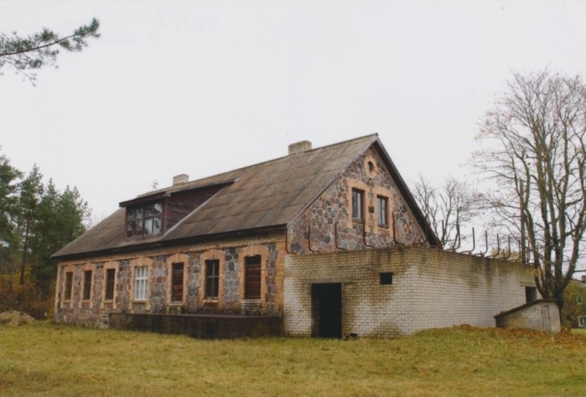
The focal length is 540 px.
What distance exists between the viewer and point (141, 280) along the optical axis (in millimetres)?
23047

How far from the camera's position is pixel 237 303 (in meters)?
18.4

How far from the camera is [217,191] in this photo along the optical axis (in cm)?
2441

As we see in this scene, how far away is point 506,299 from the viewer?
1884cm

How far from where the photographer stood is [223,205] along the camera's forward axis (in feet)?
72.5

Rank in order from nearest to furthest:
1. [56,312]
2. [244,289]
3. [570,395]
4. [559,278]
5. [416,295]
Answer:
[570,395] < [416,295] < [244,289] < [559,278] < [56,312]

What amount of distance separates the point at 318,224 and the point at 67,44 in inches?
420

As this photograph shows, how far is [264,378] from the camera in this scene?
31.6 ft

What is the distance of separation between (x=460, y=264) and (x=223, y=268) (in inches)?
317

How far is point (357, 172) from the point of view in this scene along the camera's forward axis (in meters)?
20.7

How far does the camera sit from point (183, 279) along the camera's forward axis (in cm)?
2075

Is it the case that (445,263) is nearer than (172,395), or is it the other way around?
(172,395)

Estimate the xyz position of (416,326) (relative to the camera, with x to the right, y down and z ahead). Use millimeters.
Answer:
(3295, 3407, 14344)

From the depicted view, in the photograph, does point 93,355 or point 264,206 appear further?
point 264,206

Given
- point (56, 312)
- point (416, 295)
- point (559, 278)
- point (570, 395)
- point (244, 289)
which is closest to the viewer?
point (570, 395)

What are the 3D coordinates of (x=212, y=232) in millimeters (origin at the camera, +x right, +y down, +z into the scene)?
(-2945, 1236, 19594)

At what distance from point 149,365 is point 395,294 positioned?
6815 millimetres

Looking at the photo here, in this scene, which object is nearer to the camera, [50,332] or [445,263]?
[445,263]

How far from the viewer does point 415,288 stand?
568 inches

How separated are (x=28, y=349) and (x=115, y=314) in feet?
24.0

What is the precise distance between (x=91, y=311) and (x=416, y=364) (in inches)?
747

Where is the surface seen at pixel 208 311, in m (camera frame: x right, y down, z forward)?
(-3.03, 4.08, 19.33)

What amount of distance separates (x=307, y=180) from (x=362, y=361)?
9.74 meters
